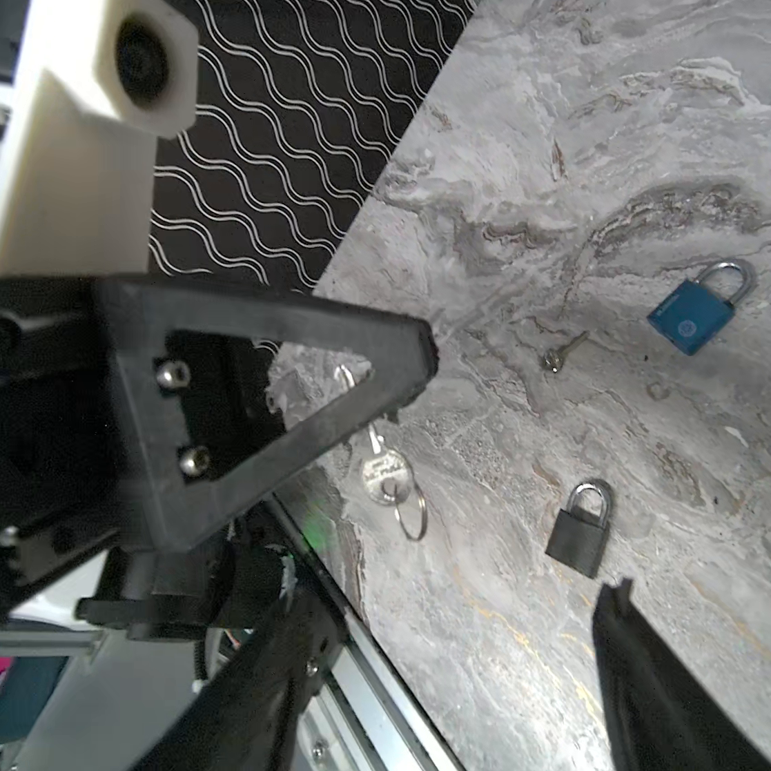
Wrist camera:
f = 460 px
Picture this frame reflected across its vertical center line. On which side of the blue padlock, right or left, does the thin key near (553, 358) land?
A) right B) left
A)
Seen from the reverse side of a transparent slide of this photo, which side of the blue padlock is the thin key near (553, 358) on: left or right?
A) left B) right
B)
